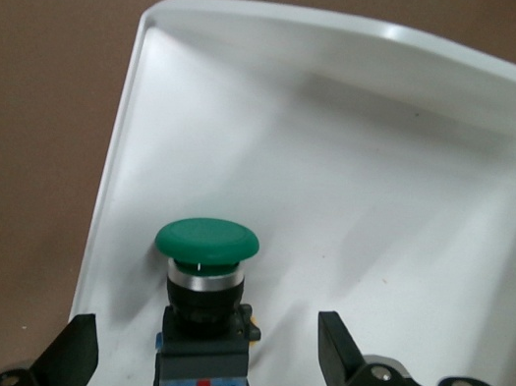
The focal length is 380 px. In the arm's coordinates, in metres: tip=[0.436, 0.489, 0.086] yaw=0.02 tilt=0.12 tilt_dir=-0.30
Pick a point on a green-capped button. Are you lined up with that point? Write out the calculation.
Green-capped button: pixel (206, 309)
Spot straight below the gripper: (207, 319)
Offset right in the picture ≈ -0.002 m
Offset up in the picture ≈ 0.019 m
Picture right, in the arm's axes = (cos(yaw), sin(yaw)) = (cos(0.02), sin(0.02)) = (1.000, 0.020)
Picture up, in the arm's axes = (-sin(yaw), cos(yaw)) = (-0.020, 1.000)
Move = offset right × picture right + offset up × picture up = -0.002 × (1.000, 0.020) + 0.019 × (-0.020, 1.000) = (-0.002, 0.019) m
Goal = tip + move = (0.436, 0.489) + (-0.002, 0.019) = (0.434, 0.508) m
Length of the move = √((-0.002)² + 0.019²) = 0.019 m
Lined up (within 0.02 m)? 0.019 < 0.02, so yes
